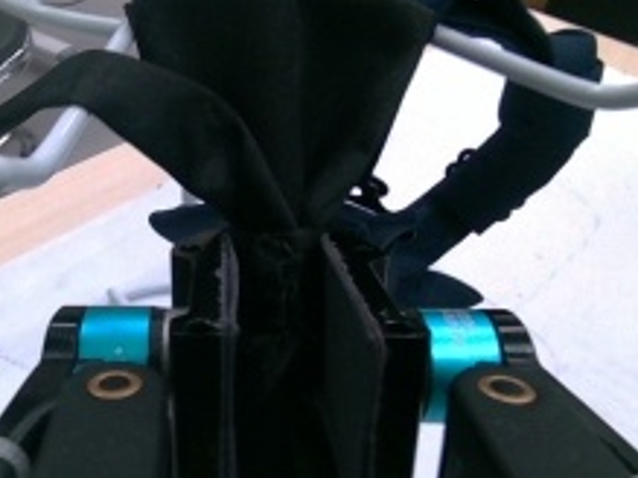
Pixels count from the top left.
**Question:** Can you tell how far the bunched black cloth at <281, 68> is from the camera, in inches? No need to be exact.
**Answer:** ~4in

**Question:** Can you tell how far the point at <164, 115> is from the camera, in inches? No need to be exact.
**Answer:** ~4in

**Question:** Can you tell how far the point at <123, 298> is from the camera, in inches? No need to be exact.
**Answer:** ~12in

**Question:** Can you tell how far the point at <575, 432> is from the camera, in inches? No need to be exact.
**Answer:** ~3in

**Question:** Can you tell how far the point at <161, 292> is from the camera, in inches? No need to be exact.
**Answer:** ~13in

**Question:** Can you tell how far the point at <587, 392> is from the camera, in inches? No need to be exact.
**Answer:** ~13in

